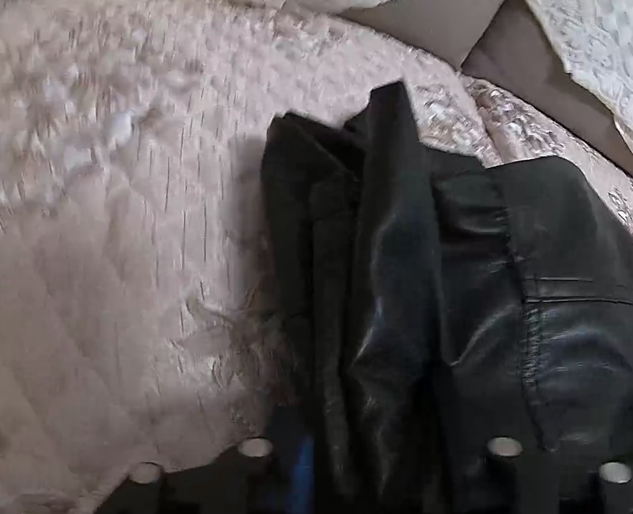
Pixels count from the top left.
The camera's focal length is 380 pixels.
[INFO] distance from camera to the spot at pixel (85, 91): 7 inches.
[INFO] 3D dist the pink quilted sofa cover at (78, 225) to the spot at pixel (547, 143): 19 inches.
